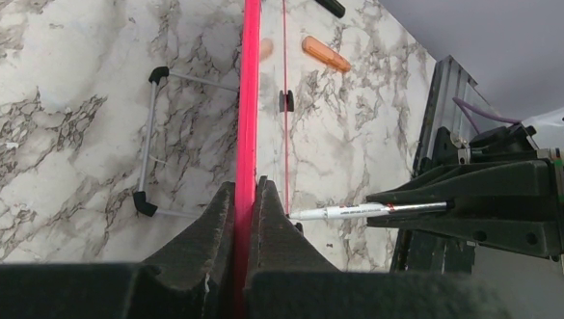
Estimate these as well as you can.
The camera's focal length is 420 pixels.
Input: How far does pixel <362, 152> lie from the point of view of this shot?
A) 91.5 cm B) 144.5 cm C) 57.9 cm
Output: C
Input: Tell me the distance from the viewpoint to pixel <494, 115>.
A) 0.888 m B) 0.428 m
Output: A
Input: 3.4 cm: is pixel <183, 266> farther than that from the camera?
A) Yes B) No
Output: A
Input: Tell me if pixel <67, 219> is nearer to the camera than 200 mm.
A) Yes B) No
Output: B
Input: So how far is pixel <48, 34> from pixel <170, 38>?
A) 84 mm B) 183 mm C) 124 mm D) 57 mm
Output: C
